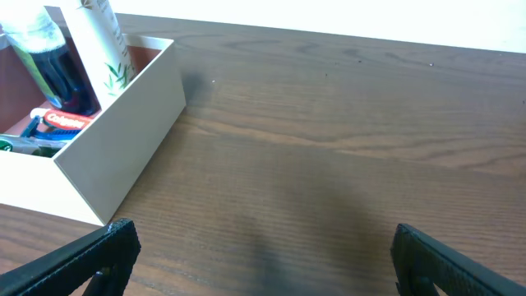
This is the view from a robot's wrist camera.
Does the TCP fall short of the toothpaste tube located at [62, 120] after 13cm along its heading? yes
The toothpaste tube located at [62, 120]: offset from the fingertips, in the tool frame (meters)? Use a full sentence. The fingertips will meet the toothpaste tube located at [62, 120] after a gripper-frame move of 0.231m left, 0.028m down and 0.218m forward.
